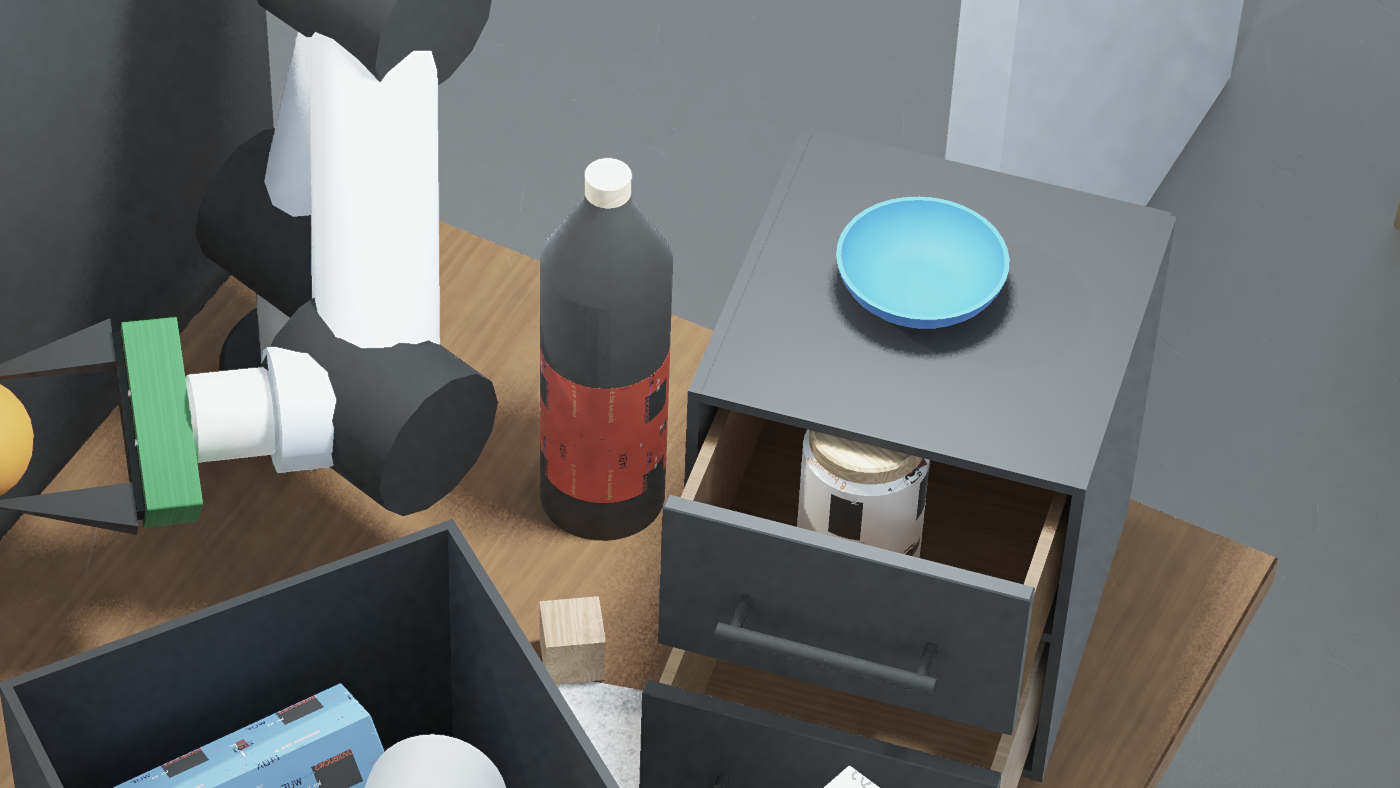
[request] Depth estimate for the cube near (572, 639), please. A rough figure will do. Don't use digits.
[reply] Two hundred sixty-seven centimetres.
[request] Work out how far the spot at (681, 244) is from the camera's viewpoint. A rough figure will do. Don't use digits.
[reply] Three hundred ninety centimetres.
[request] Tell me the distance from the viewpoint to the bowl near (922, 261). A rough figure will do. Don't use digits.
[reply] Two hundred fifty-six centimetres.
[request] Could you estimate how far the bottle near (604, 362) is from the camera? A rough figure will do. Don't use digits.
[reply] Two hundred sixty-five centimetres.
